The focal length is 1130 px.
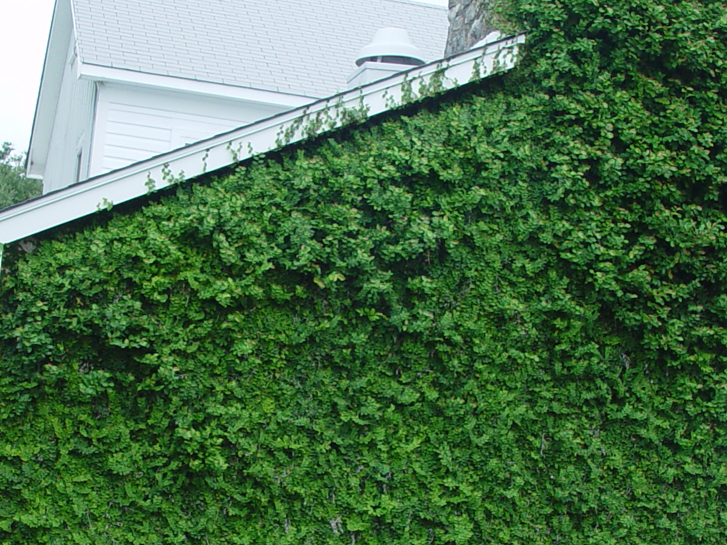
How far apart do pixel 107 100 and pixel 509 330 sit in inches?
336

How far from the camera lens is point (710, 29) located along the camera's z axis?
857cm

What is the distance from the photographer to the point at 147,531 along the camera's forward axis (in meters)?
7.28

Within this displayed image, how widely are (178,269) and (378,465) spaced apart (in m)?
1.89

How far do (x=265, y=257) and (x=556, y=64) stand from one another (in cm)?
260

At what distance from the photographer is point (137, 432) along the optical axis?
7.38 m

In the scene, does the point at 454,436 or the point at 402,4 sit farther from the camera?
the point at 402,4

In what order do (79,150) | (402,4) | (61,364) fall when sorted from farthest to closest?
(402,4) → (79,150) → (61,364)

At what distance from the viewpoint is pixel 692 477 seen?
8224 mm

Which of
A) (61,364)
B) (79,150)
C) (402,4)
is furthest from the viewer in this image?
(402,4)

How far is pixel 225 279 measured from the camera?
748cm

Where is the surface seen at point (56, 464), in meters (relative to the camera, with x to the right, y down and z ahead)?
(-1.97, 1.23, 7.23)

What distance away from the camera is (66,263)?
288 inches

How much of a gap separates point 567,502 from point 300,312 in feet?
7.64

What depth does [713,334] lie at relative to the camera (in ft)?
27.0

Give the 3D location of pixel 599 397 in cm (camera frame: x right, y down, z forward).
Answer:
(171, 91, 812)

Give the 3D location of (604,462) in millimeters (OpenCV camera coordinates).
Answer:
(1733, 1372, 8063)

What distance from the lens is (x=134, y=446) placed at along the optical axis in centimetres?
730

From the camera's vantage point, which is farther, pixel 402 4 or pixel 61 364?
pixel 402 4

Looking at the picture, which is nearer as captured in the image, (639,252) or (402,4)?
(639,252)

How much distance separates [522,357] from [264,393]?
72.3 inches

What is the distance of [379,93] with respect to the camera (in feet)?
26.5

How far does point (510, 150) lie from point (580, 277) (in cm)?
105
